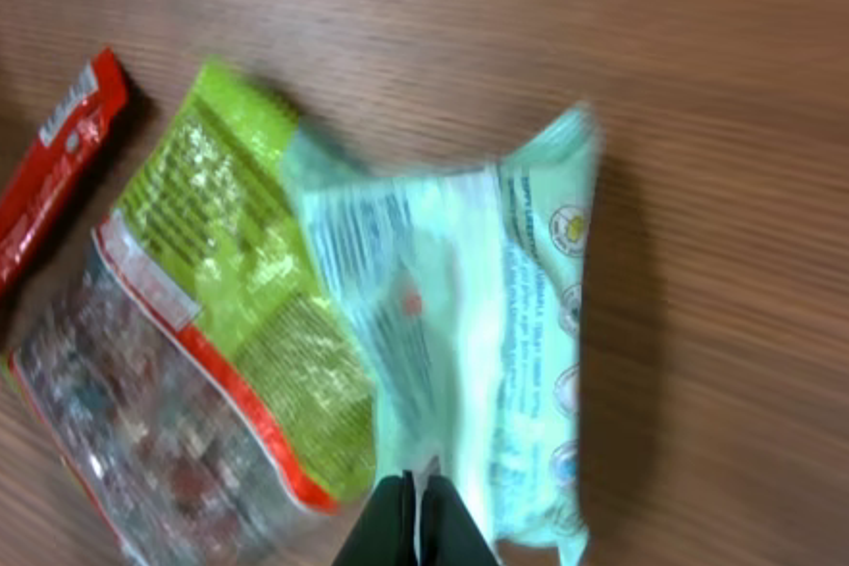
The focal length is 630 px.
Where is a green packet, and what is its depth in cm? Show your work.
Pixel: (183, 366)
Edges: (120, 197), (322, 513)
Size in pixels = √((322 - 120)² + (513 - 197)²) = 375 px
Real size ≈ 12.8 cm
Depth = focal length × real size / size in pixels = 630 × 12.8 / 375 = 21.5 cm
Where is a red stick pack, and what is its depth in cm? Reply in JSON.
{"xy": [72, 133], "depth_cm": 23.1}
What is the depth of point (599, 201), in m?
0.173
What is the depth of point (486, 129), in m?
0.183
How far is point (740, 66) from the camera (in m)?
0.156
